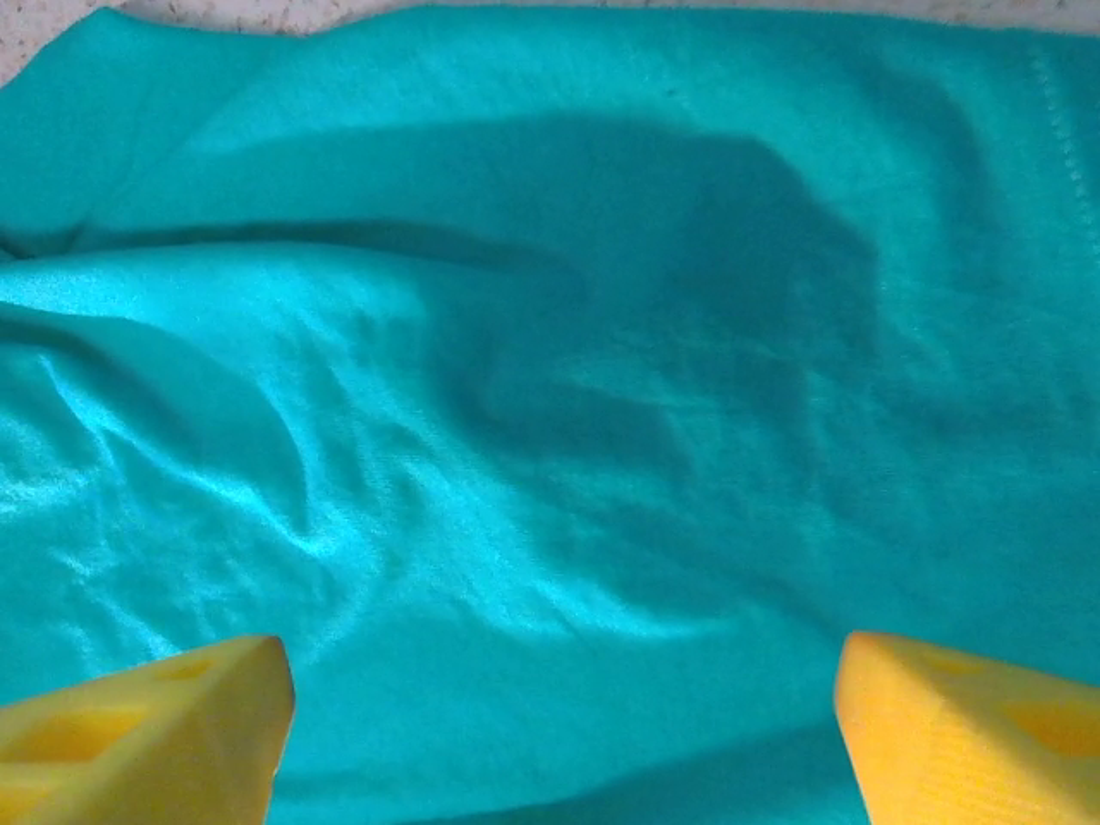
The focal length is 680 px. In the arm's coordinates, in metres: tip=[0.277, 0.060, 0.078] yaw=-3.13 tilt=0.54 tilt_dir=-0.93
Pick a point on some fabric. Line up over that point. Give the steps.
Fabric: pixel (568, 365)
Spot straight below the gripper: (656, 562)
Offset right in the picture: about -0.020 m
Offset up in the picture: about 0.045 m
Picture right, in the arm's axes = (cos(yaw), sin(yaw)) = (cos(-3.13), sin(-3.13)) = (-1.000, -0.012)
Picture up, in the arm's axes = (-sin(yaw), cos(yaw)) = (0.012, -1.000)
Move = offset right * picture right + offset up * picture up = -0.020 * (-1.000, -0.012) + 0.045 * (0.012, -1.000) = (0.021, -0.045) m
Target = tip + move = (0.277, 0.060) + (0.021, -0.045) = (0.298, 0.015) m
Distance to move = sqrt(0.021^2 + (-0.045)^2) = 0.050 m
Lined up to begin with (within 0.02 m)? 0.050 >= 0.02, so no
